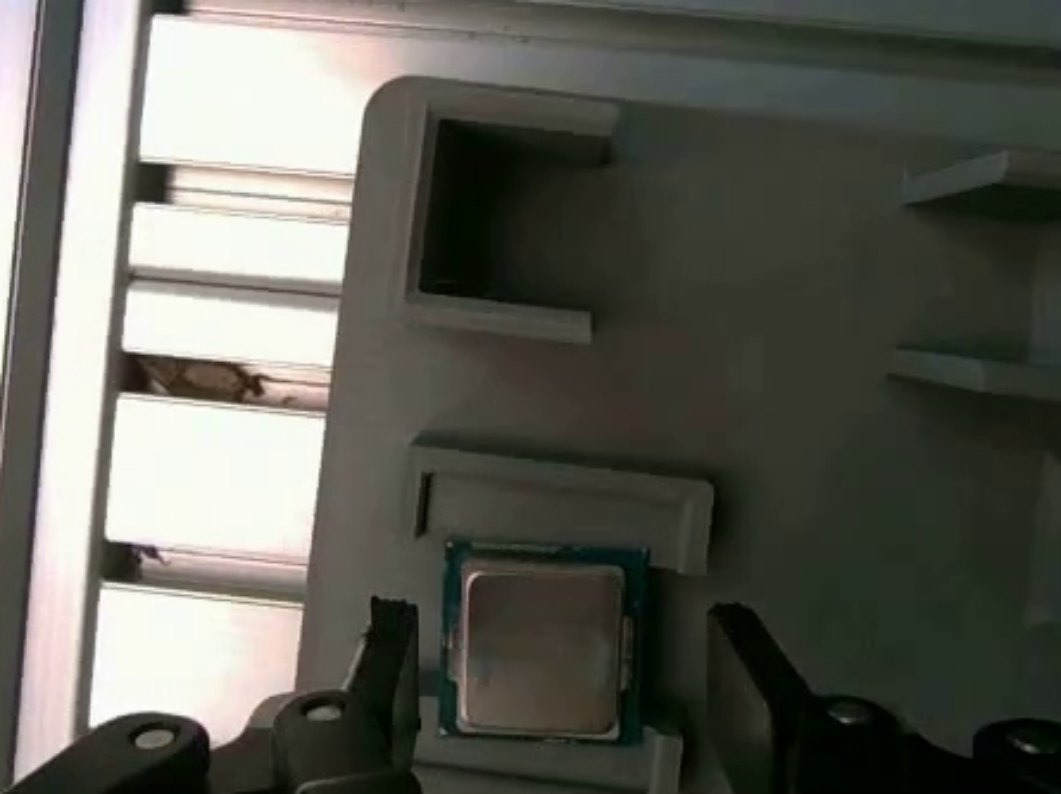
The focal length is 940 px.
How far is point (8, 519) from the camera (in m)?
0.20
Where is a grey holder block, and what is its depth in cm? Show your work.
Position in the image: (467, 495)
Edge pixels: (412, 491), (707, 529)
Span in pixels = sqrt((707 - 412)**2 + (529 - 491)**2) = 297 px
Actual span ~ 5.5 cm
Depth = focal length * actual span / span in pixels = 940 * 5.5 / 297 = 17.4 cm
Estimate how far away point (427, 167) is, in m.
0.15
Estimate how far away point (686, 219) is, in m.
0.19
